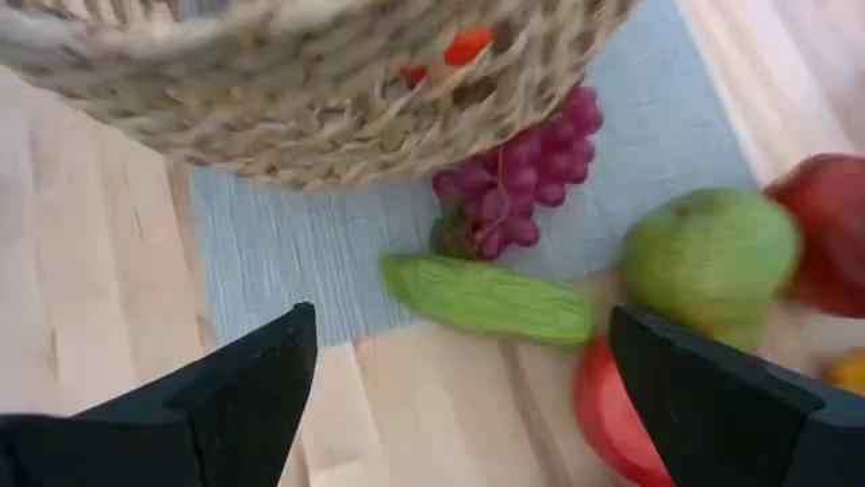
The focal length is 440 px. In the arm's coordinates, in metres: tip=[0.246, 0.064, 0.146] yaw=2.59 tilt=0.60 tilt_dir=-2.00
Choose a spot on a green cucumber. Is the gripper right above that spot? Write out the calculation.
Green cucumber: at (464, 292)
Spot straight below the gripper: (467, 338)
Offset right in the picture ≈ -0.001 m
Offset up in the picture ≈ 0.023 m
Picture right, in the arm's axes = (cos(yaw), sin(yaw)) = (cos(2.59), sin(2.59)) = (-0.852, 0.524)
Picture up, in the arm's axes = (-sin(yaw), cos(yaw)) = (-0.524, -0.852)
Move = offset right * picture right + offset up * picture up = -0.001 * (-0.852, 0.524) + 0.023 * (-0.524, -0.852) = (-0.011, -0.020) m
Target = tip + move = (0.246, 0.064) + (-0.011, -0.020) = (0.235, 0.044) m
Distance to move = sqrt((-0.011)^2 + (-0.020)^2) = 0.023 m
Lined up (within 0.02 m)? 0.023 >= 0.02, so no
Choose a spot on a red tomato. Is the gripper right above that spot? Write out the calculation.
Red tomato: at (614, 432)
Spot straight below the gripper: (467, 338)
Offset right in the picture ≈ 0.065 m
Offset up in the picture ≈ -0.043 m
Picture right, in the arm's axes = (cos(yaw), sin(yaw)) = (cos(2.59), sin(2.59)) = (-0.852, 0.524)
Picture up, in the arm's axes = (-sin(yaw), cos(yaw)) = (-0.524, -0.852)
Move = offset right * picture right + offset up * picture up = 0.065 * (-0.852, 0.524) + (-0.043) * (-0.524, -0.852) = (-0.033, 0.071) m
Target = tip + move = (0.246, 0.064) + (-0.033, 0.071) = (0.213, 0.135) m
Distance to move = sqrt((-0.033)^2 + 0.071^2) = 0.078 m
Lined up (within 0.02 m)? 0.078 >= 0.02, so no
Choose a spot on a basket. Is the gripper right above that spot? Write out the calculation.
Basket: at (253, 85)
Spot straight below the gripper: (467, 338)
Offset right in the picture ≈ -0.058 m
Offset up in the picture ≈ 0.062 m
Picture right, in the arm's axes = (cos(yaw), sin(yaw)) = (cos(2.59), sin(2.59)) = (-0.852, 0.524)
Picture up, in the arm's axes = (-sin(yaw), cos(yaw)) = (-0.524, -0.852)
Move = offset right * picture right + offset up * picture up = -0.058 * (-0.852, 0.524) + 0.062 * (-0.524, -0.852) = (0.017, -0.083) m
Target = tip + move = (0.246, 0.064) + (0.017, -0.083) = (0.263, -0.019) m
Distance to move = sqrt(0.017^2 + (-0.083)^2) = 0.085 m
Lined up (within 0.02 m)? 0.085 >= 0.02, so no
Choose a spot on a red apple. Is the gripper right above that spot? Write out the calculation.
Red apple: at (821, 191)
Spot straight below the gripper: (467, 338)
Offset right in the picture ≈ 0.180 m
Offset up in the picture ≈ 0.072 m
Picture right, in the arm's axes = (cos(yaw), sin(yaw)) = (cos(2.59), sin(2.59)) = (-0.852, 0.524)
Picture up, in the arm's axes = (-sin(yaw), cos(yaw)) = (-0.524, -0.852)
Move = offset right * picture right + offset up * picture up = 0.180 * (-0.852, 0.524) + 0.072 * (-0.524, -0.852) = (-0.191, 0.033) m
Target = tip + move = (0.246, 0.064) + (-0.191, 0.033) = (0.055, 0.097) m
Distance to move = sqrt((-0.191)^2 + 0.033^2) = 0.194 m
Lined up (within 0.02 m)? 0.194 >= 0.02, so no
